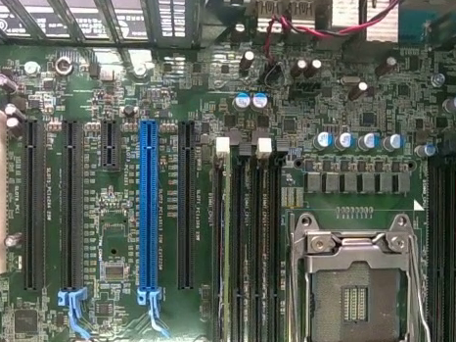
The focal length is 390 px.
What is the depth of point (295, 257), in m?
0.217
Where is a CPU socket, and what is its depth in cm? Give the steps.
Location: (355, 298)
Opposite edges: (286, 304), (421, 300)
Apparent span = sqrt((421 - 286)^2 + (304 - 300)^2) = 135 px
Physical span: about 8.0 cm
Depth = focal length * physical span / apparent span = 390 * 8.0 / 135 = 23.1 cm
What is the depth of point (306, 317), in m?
0.216
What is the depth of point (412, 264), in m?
0.221
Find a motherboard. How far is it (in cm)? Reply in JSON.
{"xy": [172, 206], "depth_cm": 21.5}
